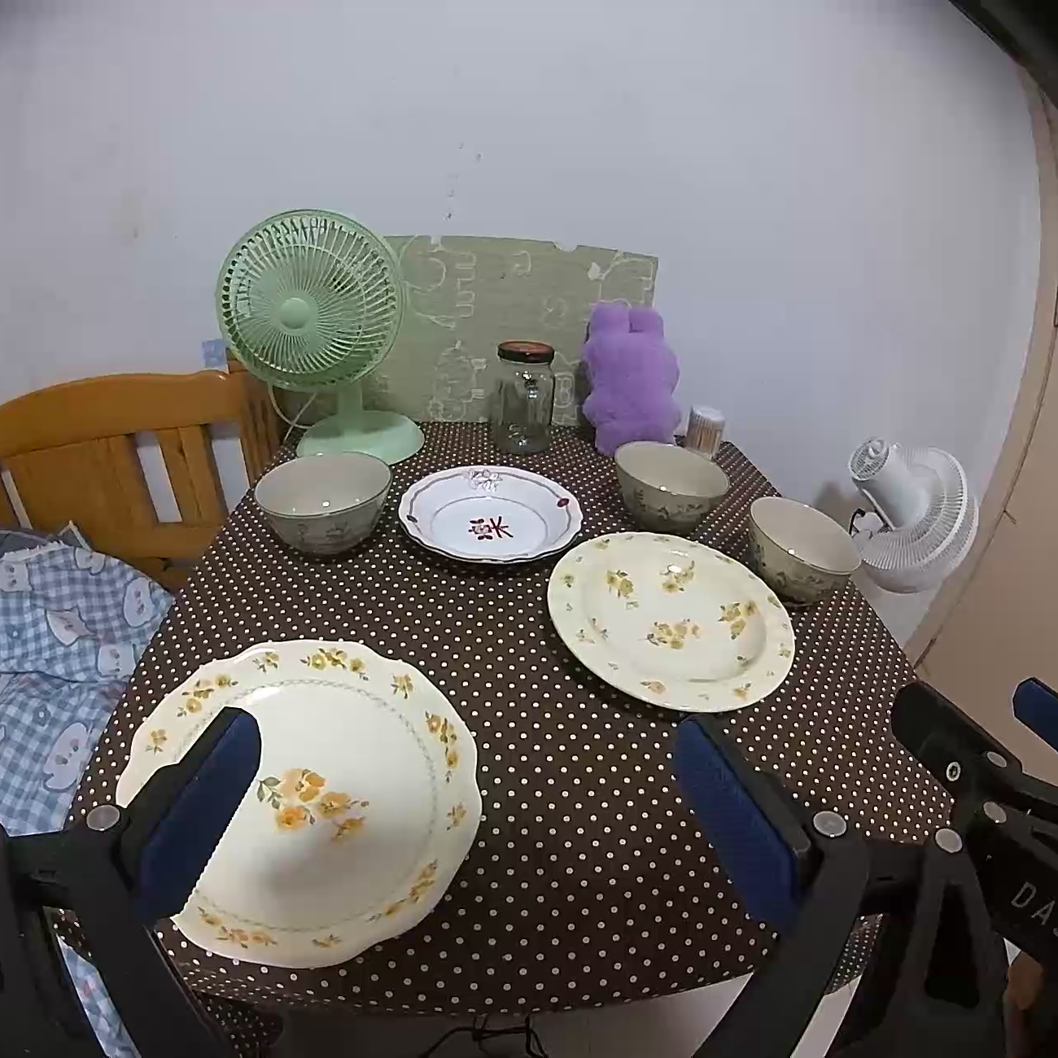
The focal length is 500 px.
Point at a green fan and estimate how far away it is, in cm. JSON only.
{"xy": [308, 291], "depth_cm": 42.5}
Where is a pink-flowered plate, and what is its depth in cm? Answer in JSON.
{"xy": [466, 512], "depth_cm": 50.4}
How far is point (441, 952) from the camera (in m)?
0.195
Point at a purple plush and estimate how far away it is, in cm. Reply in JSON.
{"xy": [629, 361], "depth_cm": 59.2}
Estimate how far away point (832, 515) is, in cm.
82.9
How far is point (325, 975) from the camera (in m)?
0.179
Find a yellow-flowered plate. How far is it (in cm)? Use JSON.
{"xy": [353, 828], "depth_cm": 24.5}
